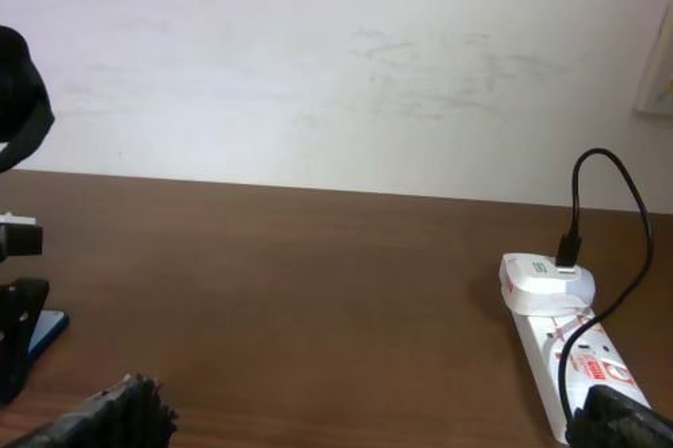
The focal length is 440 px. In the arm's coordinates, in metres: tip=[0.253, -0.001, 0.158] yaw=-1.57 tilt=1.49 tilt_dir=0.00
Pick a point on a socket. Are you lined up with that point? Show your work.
Socket: at (587, 355)
Spot straight below the gripper: below the picture
Offset right in the picture ≈ 0.162 m
Offset up in the picture ≈ 0.176 m
Picture right, in the arm's axes = (cos(yaw), sin(yaw)) = (cos(-1.57), sin(-1.57)) = (0.001, -1.000)
Picture up, in the arm's axes = (-sin(yaw), cos(yaw)) = (1.000, 0.001)
Move = offset right × picture right + offset up × picture up = 0.162 × (0.001, -1.000) + 0.176 × (1.000, 0.001) = (0.176, -0.162) m
Target = tip + move = (0.253, -0.001) + (0.176, -0.162) = (0.429, -0.163) m
Length of the move = √(0.176² + (-0.162)²) = 0.239 m
Lined up (within 0.02 m)? 0.239 ≥ 0.02, so no
